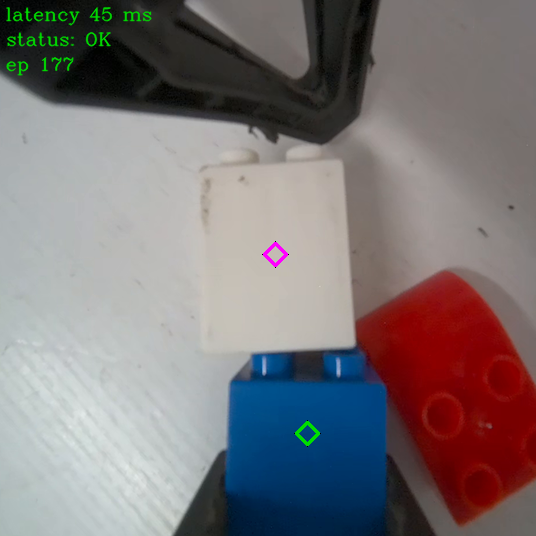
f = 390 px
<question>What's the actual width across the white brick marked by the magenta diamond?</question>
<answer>The white brick marked by the magenta diamond is approximately 3.5 cm in width.</answer>
